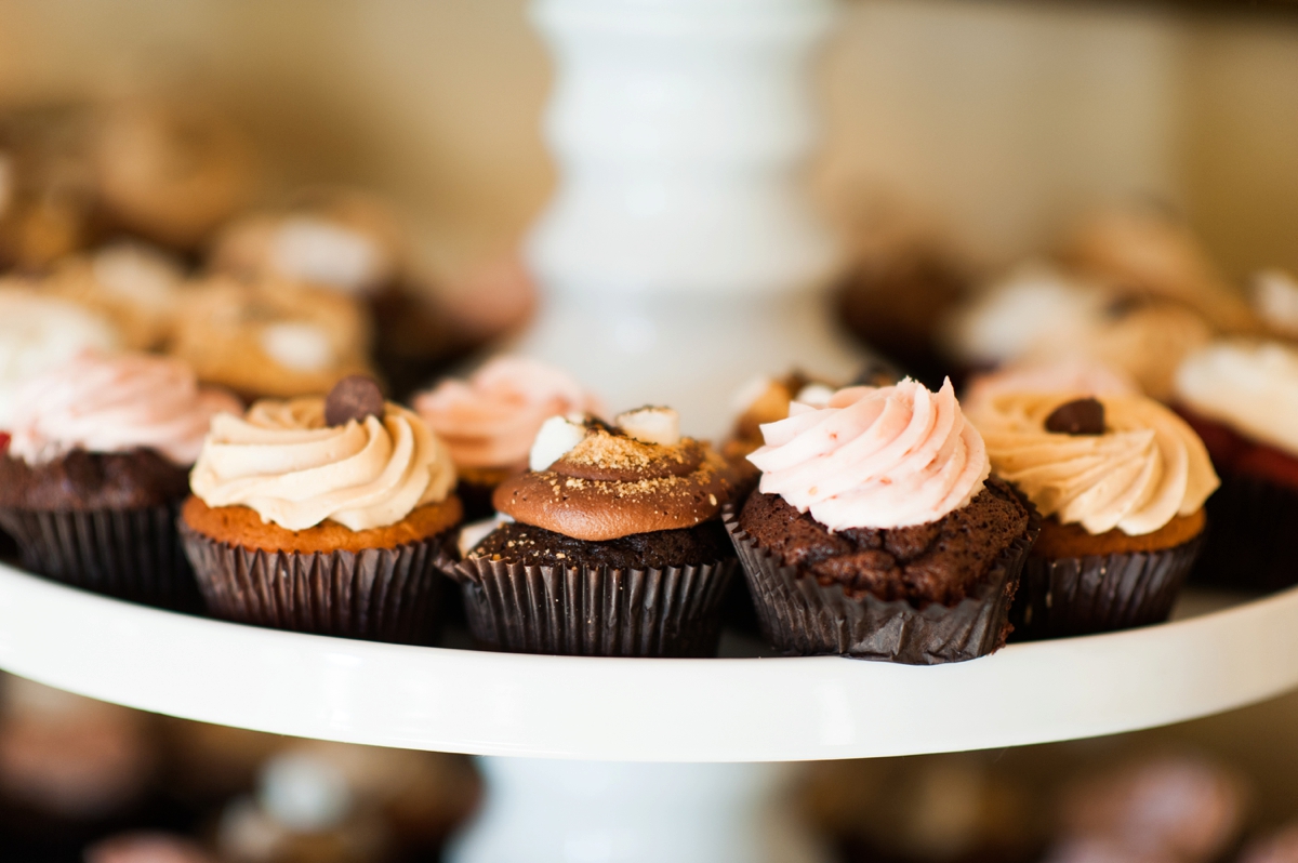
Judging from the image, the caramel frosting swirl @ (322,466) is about 50 mm long.
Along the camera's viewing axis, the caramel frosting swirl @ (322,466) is 343 mm out.
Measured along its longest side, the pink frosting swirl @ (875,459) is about 42 mm.
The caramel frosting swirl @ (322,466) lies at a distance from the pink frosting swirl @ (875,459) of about 106 mm.
